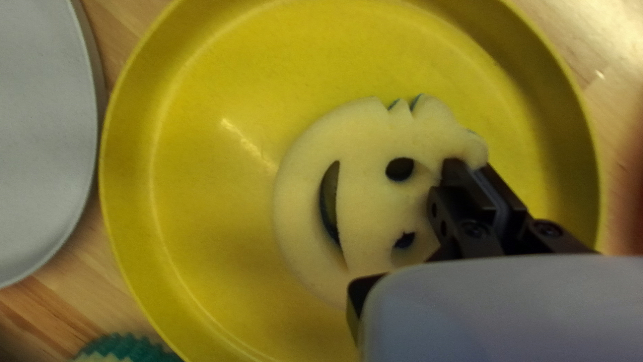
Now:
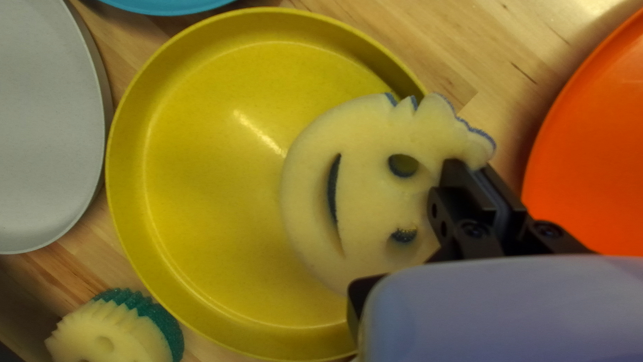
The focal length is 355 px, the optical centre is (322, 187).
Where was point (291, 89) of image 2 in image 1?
[357, 63]
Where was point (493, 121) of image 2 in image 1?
[628, 105]
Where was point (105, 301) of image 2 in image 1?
[102, 354]
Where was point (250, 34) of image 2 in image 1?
out of view
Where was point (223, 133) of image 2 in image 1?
[262, 125]
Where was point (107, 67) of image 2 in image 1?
[99, 39]
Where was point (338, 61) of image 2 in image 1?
[425, 24]
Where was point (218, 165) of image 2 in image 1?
[254, 168]
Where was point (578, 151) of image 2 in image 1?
out of view
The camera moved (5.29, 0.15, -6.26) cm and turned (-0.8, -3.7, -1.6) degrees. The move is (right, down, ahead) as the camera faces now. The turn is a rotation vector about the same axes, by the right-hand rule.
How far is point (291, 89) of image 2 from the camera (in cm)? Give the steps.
Match in image 1: (357, 63)
Lens distortion: small
Without the rotation = (357, 63) rotated by (0.8, 3.7, 1.6) degrees = (384, 58)
Parallax in x = 384 - 291 = 93 px
Pixels from centre = 384 - 322 = 62 px
Depth = (focal length * move right - pixels from centre * move ahead) / parallax = (355 * 5.29 - 62 * (-6.26)) / 93 = (1877.95 - (-388.12)) / 93 = 2266.07 / 93 = 24.4 cm
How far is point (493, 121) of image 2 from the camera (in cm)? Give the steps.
Match in image 1: (628, 105)
Lens distortion: small
Without the rotation = (628, 105) rotated by (0.8, 3.7, 1.6) degrees = (674, 104)
Parallax in x = 674 - 493 = 181 px
Pixels from centre = 674 - 322 = 352 px
Depth = (focal length * move right - pixels from centre * move ahead) / parallax = (355 * 5.29 - 352 * (-6.26)) / 181 = (1877.95 - (-2203.52)) / 181 = 4081.47 / 181 = 22.5 cm
